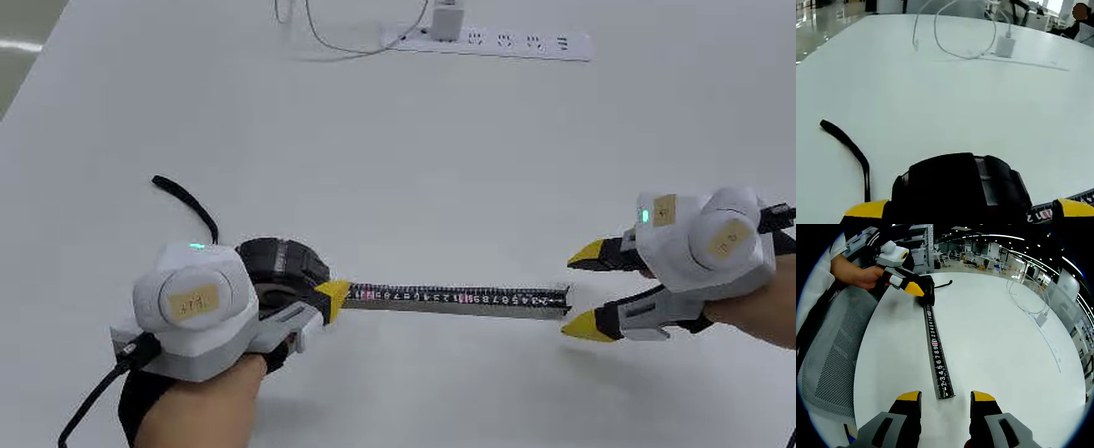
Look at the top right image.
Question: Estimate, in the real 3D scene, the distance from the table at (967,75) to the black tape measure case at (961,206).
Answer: approx. 31.7 cm

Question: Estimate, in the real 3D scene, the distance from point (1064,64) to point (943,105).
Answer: approx. 49.5 cm

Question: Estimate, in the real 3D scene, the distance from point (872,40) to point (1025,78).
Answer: approx. 44.8 cm

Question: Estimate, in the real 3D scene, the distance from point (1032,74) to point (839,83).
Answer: approx. 42.1 cm

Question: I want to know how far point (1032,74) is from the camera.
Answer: approx. 41.9 cm

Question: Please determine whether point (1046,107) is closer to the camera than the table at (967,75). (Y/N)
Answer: Y

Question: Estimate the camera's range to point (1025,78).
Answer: approx. 39.7 cm

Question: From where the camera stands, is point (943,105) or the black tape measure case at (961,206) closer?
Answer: the black tape measure case at (961,206)

